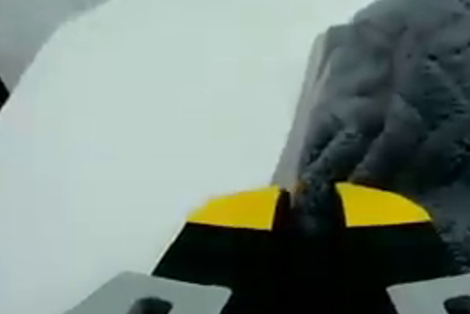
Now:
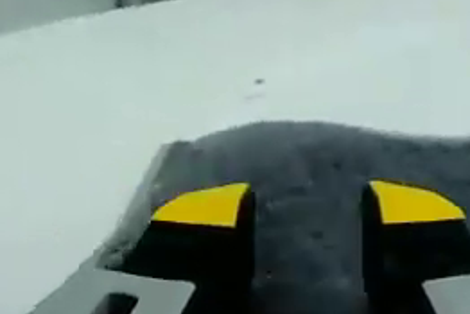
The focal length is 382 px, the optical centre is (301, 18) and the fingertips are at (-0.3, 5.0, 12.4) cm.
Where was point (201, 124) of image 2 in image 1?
[344, 12]
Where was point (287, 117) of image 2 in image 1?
out of view
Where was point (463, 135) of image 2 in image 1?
out of view
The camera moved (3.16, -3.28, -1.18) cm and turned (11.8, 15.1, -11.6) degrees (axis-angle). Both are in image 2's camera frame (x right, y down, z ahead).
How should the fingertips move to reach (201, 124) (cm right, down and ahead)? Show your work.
In image 1: (344, 12)
Lens distortion: too large to triangulate
Depth by eye ≈ 30.1 cm
Right of the camera ≈ -8.3 cm
Down from the camera ≈ 8.8 cm
Offset = (right, down, depth) − fingertips = (-8.3, 8.8, 30.1) − (-0.3, 5.0, 12.4) = (-8.0, 3.8, 17.7) cm
Between the fingers? no
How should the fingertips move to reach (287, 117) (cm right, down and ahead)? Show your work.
In image 1: out of view, so can't triangulate
Depth by eye ≈ 30.8 cm
Right of the camera ≈ -1.1 cm
Down from the camera ≈ 8.2 cm
Offset = (right, down, depth) − fingertips = (-1.1, 8.2, 30.8) − (-0.3, 5.0, 12.4) = (-0.8, 3.2, 18.4) cm
Between the fingers? no
